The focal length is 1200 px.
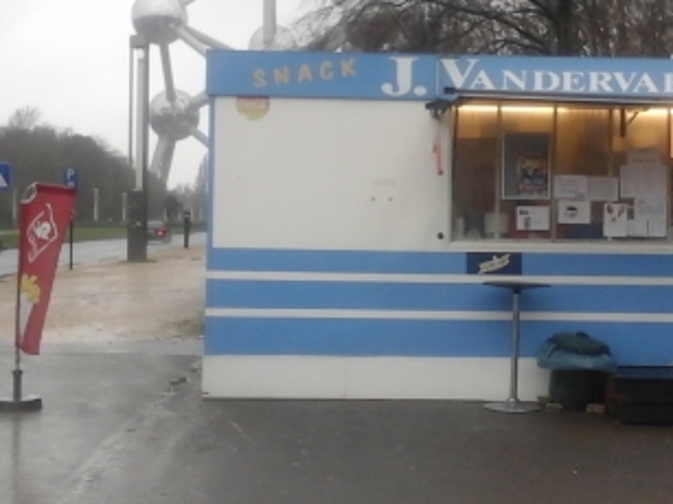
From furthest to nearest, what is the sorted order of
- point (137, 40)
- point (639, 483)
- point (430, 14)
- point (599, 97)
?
point (137, 40) > point (430, 14) > point (599, 97) > point (639, 483)

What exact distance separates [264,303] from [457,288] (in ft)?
6.18

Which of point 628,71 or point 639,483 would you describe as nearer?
point 639,483

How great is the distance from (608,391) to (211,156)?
4386 mm

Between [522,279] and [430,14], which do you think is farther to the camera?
[430,14]

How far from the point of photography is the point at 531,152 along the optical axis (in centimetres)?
1190

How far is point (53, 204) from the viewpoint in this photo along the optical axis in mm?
11563

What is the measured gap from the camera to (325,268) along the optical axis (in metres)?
11.8

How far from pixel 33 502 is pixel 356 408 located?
402 centimetres

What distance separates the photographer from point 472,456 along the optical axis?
365 inches

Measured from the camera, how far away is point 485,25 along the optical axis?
20.9m

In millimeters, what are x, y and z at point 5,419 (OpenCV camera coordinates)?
(-2966, 1511, 11087)

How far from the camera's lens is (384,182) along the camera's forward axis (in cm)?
1179

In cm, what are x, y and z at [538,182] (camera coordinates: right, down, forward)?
(201, -69, 1188)

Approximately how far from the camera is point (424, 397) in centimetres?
1175

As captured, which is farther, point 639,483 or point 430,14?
point 430,14

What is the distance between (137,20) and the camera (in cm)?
5424

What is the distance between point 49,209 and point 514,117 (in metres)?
4.55

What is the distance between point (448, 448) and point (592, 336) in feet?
8.84

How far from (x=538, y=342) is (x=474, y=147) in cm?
204

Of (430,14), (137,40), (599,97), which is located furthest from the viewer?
(137,40)

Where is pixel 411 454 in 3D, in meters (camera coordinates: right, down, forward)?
(0.58, 1.59, 9.38)

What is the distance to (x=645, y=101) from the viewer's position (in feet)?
35.9
